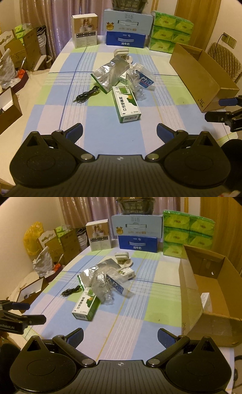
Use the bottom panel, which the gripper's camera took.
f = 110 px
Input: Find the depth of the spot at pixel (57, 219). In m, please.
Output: roughly 1.360 m
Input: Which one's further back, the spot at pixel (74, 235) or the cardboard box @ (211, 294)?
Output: the spot at pixel (74, 235)
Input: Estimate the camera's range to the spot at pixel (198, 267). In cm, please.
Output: roughly 37.8 cm
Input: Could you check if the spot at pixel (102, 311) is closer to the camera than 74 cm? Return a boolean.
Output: true
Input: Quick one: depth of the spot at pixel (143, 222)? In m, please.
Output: roughly 0.451 m
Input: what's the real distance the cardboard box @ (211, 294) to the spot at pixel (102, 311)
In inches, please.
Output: roughly 16.1 in
